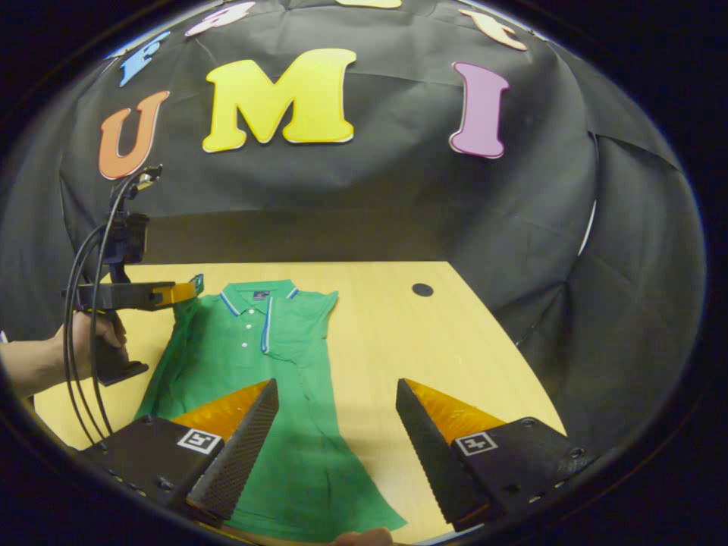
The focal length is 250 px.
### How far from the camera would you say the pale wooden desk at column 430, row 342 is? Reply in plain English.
Maybe 427 mm.

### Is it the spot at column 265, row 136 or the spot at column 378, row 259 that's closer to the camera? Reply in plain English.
The closer one is the spot at column 265, row 136.

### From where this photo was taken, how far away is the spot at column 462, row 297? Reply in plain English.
Somewhere near 569 mm.

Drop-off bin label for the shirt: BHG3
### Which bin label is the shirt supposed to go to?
Bin BHG3

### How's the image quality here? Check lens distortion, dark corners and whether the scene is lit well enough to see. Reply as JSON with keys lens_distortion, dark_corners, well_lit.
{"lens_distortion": "strong fisheye", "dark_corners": true, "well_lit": true}

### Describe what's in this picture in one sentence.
A fisheye view past two gripper jaws shows a green polo shirt laid on a pale wooden table, with a hand holding another gripper on the left and colorful letters on a black backdrop.

